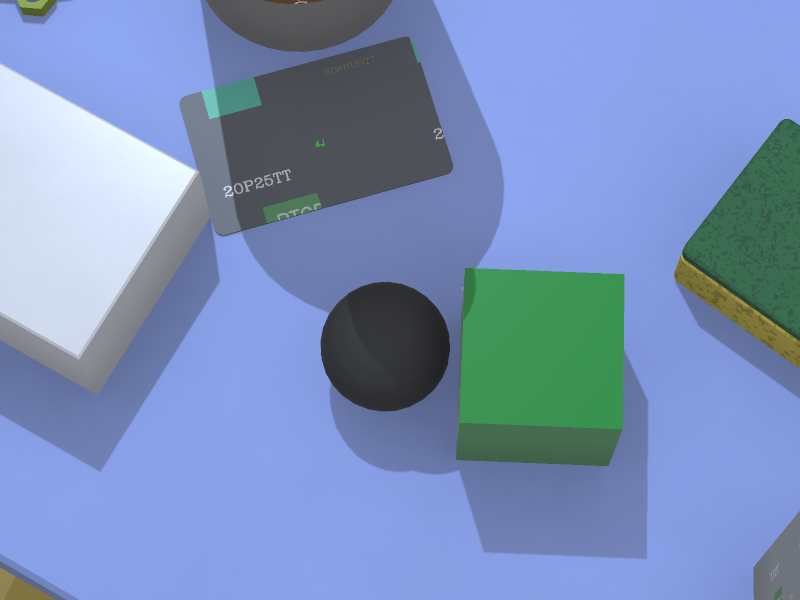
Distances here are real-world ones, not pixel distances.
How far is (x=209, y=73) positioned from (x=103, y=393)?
0.399ft

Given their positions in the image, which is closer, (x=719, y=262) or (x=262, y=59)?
(x=719, y=262)

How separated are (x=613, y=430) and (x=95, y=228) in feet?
0.588

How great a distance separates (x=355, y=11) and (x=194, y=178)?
0.091 meters

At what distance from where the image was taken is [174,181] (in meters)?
0.724

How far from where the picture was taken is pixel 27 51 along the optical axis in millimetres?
787

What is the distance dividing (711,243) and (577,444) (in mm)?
82

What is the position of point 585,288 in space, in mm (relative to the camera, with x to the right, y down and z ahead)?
(59, -4, 707)

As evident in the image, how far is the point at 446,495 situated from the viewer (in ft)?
2.424

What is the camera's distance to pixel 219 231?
0.766 m

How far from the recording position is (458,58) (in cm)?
78.6

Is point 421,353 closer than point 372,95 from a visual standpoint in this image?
Yes

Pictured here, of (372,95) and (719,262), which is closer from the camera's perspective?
(719,262)

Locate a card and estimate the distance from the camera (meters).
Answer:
(315, 135), 0.776 meters

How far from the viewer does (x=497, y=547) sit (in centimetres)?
73.4

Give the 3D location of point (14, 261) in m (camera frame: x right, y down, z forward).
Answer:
(-0.124, -0.012, 0.716)

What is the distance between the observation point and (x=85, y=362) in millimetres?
715

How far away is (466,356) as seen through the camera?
0.700 m
